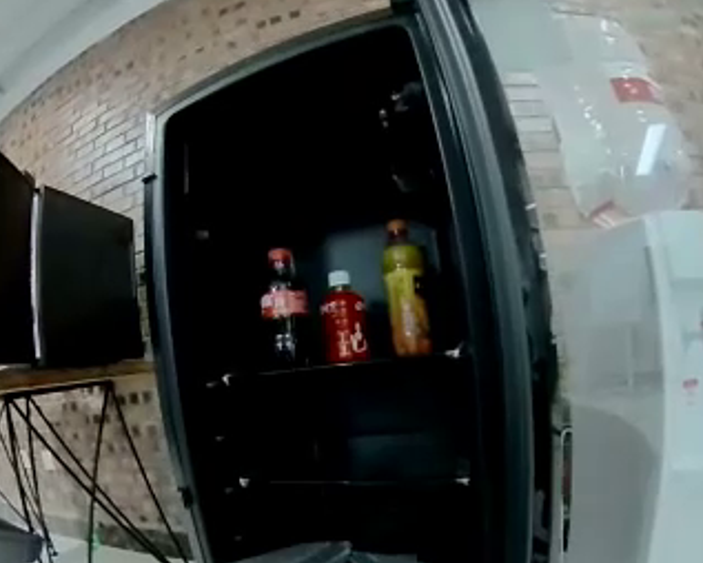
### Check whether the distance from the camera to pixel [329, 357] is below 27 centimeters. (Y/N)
N.

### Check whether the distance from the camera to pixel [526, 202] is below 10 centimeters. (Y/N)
N.

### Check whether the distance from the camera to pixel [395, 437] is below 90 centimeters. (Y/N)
Y.

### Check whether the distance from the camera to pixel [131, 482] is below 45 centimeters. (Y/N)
N.

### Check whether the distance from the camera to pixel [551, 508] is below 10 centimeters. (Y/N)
N.

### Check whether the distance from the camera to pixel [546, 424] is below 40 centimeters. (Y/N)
Y.

